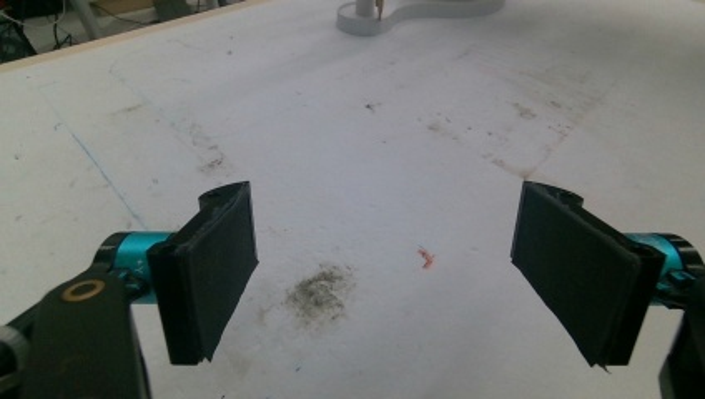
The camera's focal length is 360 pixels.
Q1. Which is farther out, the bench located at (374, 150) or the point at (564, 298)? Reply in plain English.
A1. It would be the bench located at (374, 150).

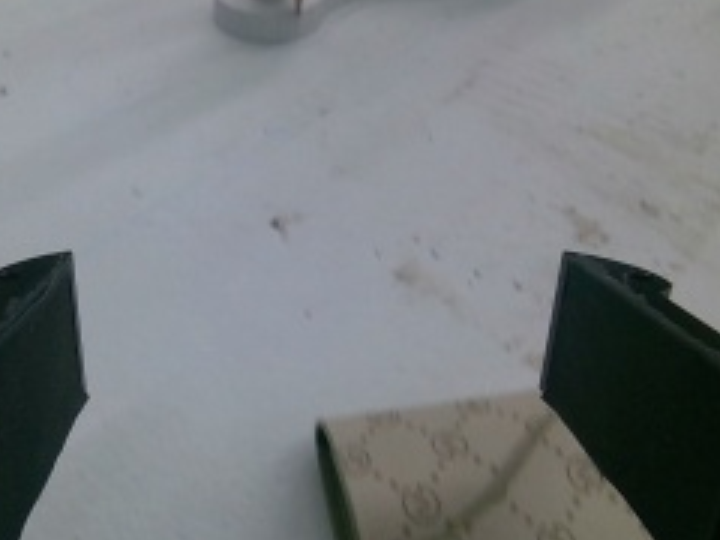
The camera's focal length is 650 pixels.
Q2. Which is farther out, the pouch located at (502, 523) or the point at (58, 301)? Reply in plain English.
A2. It would be the pouch located at (502, 523).

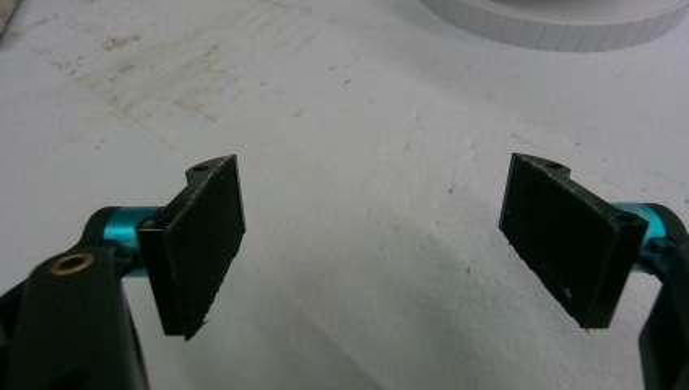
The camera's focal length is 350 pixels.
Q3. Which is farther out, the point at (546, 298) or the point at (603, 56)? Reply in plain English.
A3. It would be the point at (603, 56).

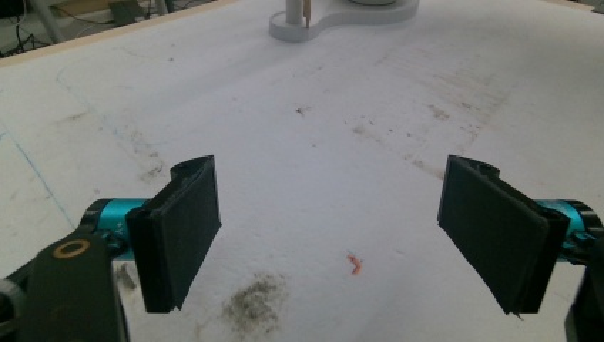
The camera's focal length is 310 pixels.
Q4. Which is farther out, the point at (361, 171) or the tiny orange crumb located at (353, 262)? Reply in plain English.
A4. It would be the point at (361, 171).

